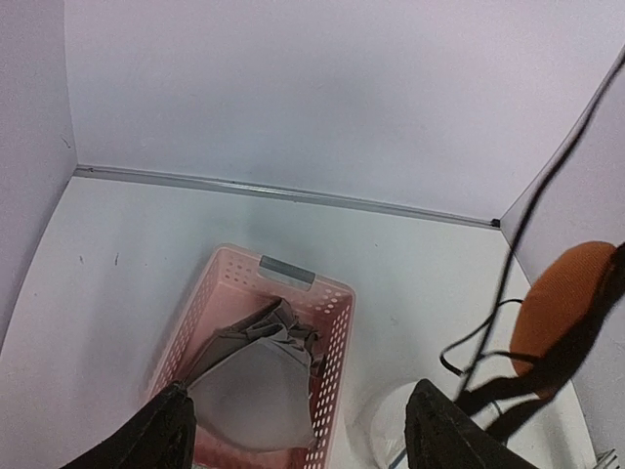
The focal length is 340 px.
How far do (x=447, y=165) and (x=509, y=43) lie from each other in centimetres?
32.8

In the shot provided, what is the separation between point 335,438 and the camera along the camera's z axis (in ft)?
1.28

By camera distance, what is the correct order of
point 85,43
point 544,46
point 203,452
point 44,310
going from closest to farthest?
point 203,452
point 44,310
point 85,43
point 544,46

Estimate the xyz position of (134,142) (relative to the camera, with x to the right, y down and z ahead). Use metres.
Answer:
(-0.341, -0.175, 0.594)

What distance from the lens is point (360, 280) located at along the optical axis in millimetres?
597

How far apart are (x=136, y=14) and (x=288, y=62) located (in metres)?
0.28

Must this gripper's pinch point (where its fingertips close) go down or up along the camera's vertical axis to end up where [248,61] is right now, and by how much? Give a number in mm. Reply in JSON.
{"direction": "up", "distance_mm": 342}

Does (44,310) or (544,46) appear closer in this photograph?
(44,310)

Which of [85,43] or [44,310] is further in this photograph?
[85,43]

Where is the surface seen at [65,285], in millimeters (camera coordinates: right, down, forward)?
(-365, 86, 415)

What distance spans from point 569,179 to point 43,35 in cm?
118.7

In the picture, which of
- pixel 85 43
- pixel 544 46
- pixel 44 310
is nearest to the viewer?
pixel 44 310

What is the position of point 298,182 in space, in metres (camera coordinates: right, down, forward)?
(-0.014, -0.104, 0.731)

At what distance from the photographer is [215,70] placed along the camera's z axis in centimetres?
52.1

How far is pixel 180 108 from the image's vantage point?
0.56 meters

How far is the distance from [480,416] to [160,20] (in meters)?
0.86

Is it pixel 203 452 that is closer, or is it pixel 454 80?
pixel 203 452

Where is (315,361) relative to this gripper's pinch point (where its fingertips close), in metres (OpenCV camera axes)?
(0.016, 0.125, 0.334)

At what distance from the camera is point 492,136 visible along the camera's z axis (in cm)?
69.1

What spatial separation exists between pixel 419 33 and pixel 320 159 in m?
0.33

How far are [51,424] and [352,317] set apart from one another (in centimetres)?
43.1

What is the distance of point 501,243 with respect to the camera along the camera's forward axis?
82.9 centimetres

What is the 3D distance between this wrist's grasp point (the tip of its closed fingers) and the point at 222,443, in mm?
345

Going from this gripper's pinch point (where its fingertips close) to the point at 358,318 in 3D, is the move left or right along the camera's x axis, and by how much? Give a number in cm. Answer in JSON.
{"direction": "right", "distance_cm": 9.1}

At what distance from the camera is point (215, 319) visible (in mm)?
464

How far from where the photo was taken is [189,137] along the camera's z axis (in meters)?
0.61

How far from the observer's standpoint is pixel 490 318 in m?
0.62
